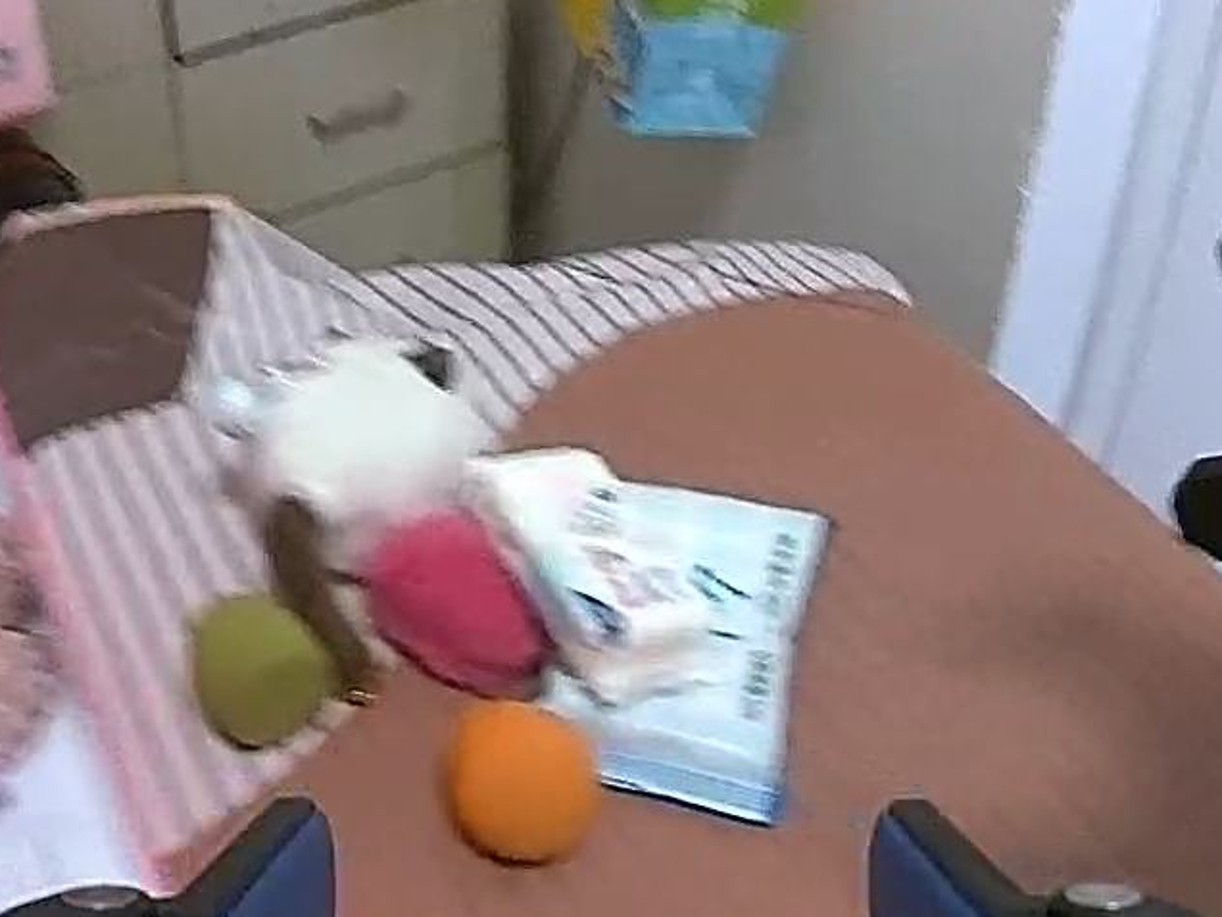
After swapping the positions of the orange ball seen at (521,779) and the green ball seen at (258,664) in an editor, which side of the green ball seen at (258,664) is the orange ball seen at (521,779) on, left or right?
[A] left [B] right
[A]

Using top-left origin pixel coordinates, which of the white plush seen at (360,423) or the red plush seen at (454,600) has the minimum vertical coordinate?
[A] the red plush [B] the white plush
[B]

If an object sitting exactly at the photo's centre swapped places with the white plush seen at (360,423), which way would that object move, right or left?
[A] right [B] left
[B]

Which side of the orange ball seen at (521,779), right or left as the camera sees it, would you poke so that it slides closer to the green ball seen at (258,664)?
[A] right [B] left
[A]

